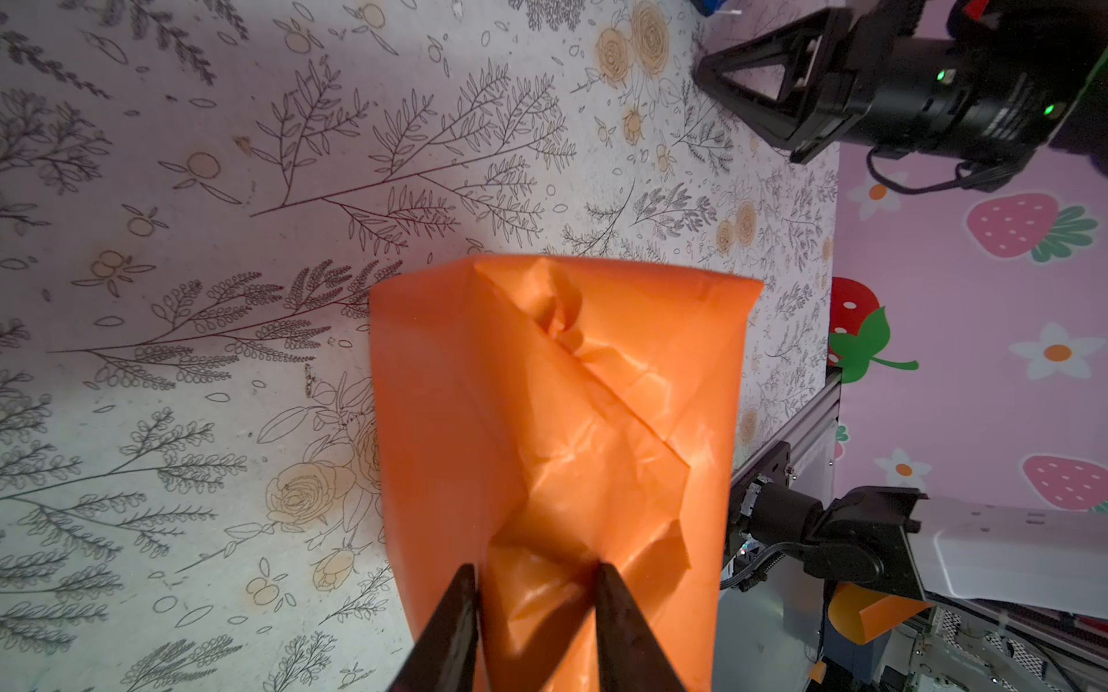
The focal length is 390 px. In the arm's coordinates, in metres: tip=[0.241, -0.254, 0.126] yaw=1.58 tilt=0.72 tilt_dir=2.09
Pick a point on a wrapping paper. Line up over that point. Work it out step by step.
Wrapping paper: at (568, 408)
Going straight down, the gripper lands at: (540, 578)
Gap right in the picture: about -0.005 m, ignoring height (the point only appears right of the landing spot because of the viewpoint)
Gap up in the picture: about 0.044 m
Picture right, in the arm's axes = (cos(yaw), sin(yaw)) = (cos(1.58), sin(1.58)) = (-0.009, 1.000)
Picture up, in the arm's axes = (-sin(yaw), cos(yaw)) = (-1.000, -0.009)
Move = gap right * picture right + gap up * picture up = -0.005 * (-0.009, 1.000) + 0.044 * (-1.000, -0.009) = (-0.044, -0.005) m
Target = tip + move = (0.241, -0.254) + (-0.044, -0.005) = (0.197, -0.259) m
Length of the move = sqrt((-0.044)^2 + (-0.005)^2) = 0.044 m
Already lined up (within 0.02 m)? 0.044 >= 0.02, so no
